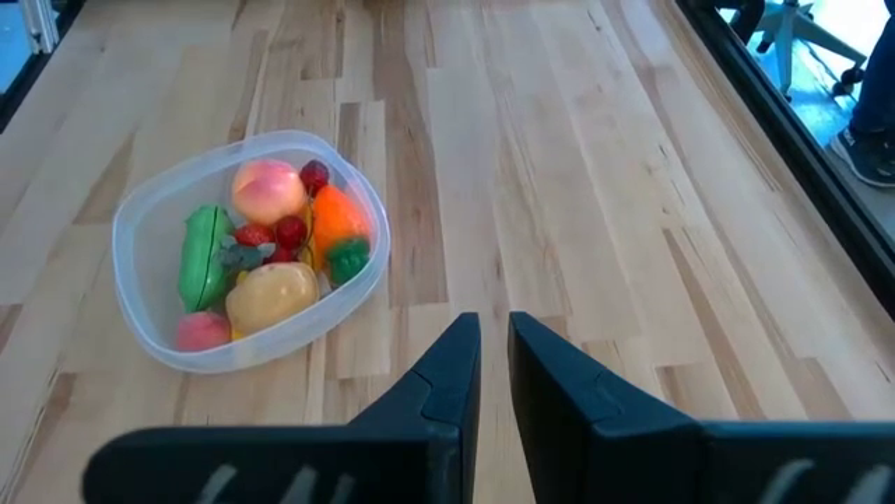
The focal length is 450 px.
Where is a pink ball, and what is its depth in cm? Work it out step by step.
Pixel: (203, 328)
Edge pixels: (178, 331), (230, 331)
Size in pixels = 230 - 178 = 52 px
Real size ≈ 3.2 cm
Depth = focal length × real size / size in pixels = 450 × 3.2 / 52 = 27.7 cm
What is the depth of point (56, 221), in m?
0.368
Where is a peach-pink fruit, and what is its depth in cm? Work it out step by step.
Pixel: (269, 188)
Edge pixels: (232, 193), (305, 193)
Size in pixels = 305 - 232 = 73 px
Real size ≈ 5.2 cm
Depth = focal length × real size / size in pixels = 450 × 5.2 / 73 = 32.1 cm
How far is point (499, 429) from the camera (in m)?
0.282
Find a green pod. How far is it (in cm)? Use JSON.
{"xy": [203, 282], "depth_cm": 30.5}
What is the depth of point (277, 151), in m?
0.353
